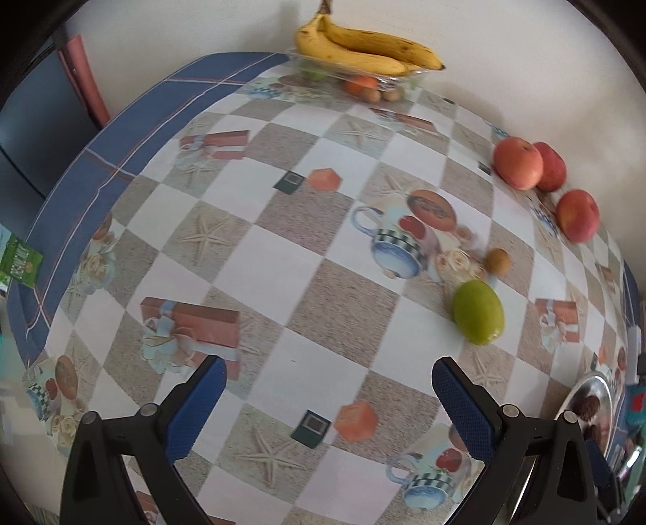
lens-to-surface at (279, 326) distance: 168 mm
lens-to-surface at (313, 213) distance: 198 mm
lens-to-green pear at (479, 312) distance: 149 mm
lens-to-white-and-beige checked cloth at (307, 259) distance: 186 mm
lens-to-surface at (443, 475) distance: 136 mm
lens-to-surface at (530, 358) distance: 170 mm
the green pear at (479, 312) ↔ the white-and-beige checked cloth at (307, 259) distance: 132 mm
